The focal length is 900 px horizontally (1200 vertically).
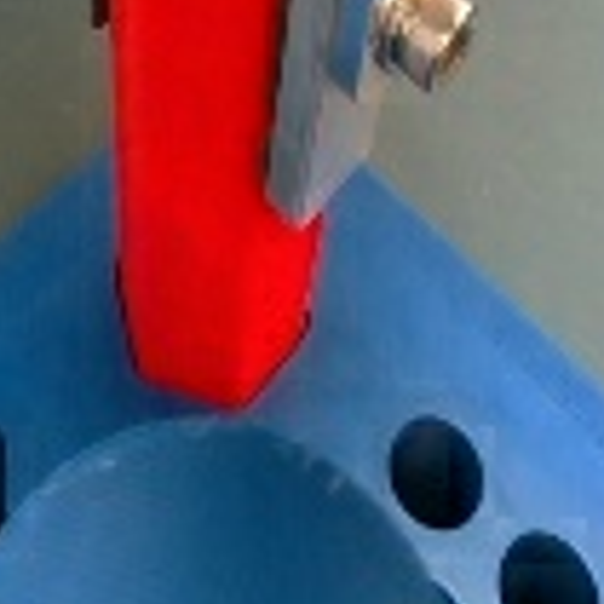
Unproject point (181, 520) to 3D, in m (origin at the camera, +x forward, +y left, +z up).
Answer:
(0.125, 0.017, -0.023)

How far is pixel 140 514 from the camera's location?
0.125m

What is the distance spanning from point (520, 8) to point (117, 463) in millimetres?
241

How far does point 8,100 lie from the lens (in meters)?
0.282

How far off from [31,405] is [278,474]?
7.5 centimetres

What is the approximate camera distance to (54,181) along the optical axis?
271 millimetres

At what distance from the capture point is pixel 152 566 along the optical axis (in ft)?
0.401

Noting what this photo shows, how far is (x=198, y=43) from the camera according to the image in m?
0.138

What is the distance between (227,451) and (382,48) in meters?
0.047

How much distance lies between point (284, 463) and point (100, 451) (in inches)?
1.03

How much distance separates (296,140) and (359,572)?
48mm

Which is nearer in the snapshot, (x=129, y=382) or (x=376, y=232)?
(x=129, y=382)

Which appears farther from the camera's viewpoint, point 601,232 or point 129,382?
point 601,232

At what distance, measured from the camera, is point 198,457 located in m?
0.129

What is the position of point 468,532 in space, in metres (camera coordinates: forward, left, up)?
(0.183, -0.031, -0.033)

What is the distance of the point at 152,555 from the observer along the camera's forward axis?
4.84 inches

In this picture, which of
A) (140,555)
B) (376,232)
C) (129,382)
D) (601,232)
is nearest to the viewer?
(140,555)

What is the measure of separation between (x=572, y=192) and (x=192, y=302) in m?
0.162

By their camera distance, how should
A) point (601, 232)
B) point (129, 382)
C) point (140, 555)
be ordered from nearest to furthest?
1. point (140, 555)
2. point (129, 382)
3. point (601, 232)

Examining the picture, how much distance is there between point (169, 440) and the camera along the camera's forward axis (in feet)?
0.425

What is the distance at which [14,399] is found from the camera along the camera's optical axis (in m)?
0.183

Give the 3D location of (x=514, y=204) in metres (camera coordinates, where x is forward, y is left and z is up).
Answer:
(0.287, -0.063, 0.023)
